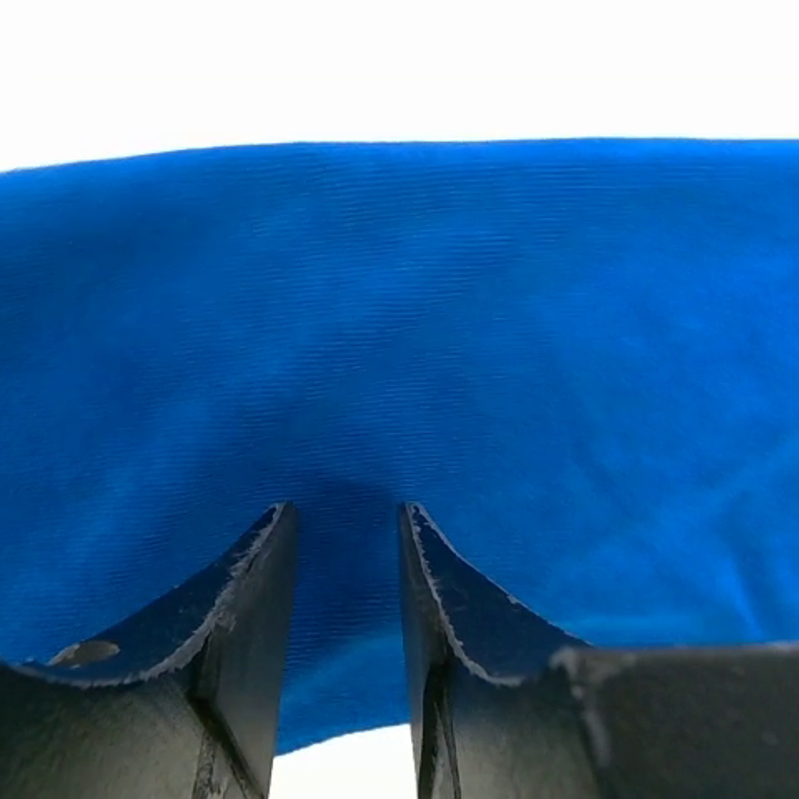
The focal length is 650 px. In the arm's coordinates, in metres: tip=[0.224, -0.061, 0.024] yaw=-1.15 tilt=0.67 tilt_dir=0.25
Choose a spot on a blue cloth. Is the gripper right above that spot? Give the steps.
Blue cloth: at (623, 353)
Going straight down, the gripper lands at: (343, 497)
Gap right in the picture ≈ 0.071 m
Gap up in the picture ≈ 0.034 m
Picture right, in the arm's axes = (cos(yaw), sin(yaw)) = (cos(-1.15), sin(-1.15)) = (0.408, -0.913)
Picture up, in the arm's axes = (-sin(yaw), cos(yaw)) = (0.913, 0.408)
Move = gap right · picture right + gap up · picture up = 0.071 · (0.408, -0.913) + 0.034 · (0.913, 0.408) = (0.060, -0.051) m
Target = tip + move = (0.224, -0.061) + (0.060, -0.051) = (0.284, -0.112) m
Length of the move = √(0.060² + (-0.051)²) = 0.079 m
Lined up (within 0.02 m)? 0.079 ≥ 0.02, so no
